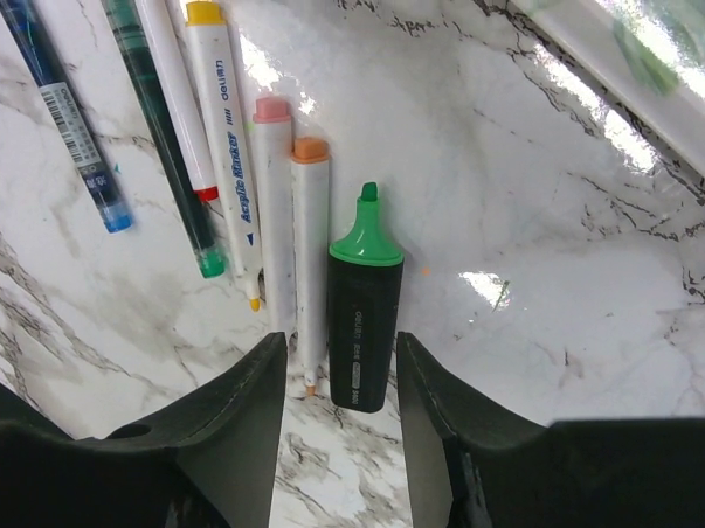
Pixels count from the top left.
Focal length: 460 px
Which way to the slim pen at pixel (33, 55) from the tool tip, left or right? Left
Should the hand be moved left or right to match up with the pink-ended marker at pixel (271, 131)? Left
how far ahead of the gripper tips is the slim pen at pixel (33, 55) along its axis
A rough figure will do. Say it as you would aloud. Nine centimetres
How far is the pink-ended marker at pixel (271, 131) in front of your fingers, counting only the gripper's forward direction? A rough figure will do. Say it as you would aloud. Six centimetres
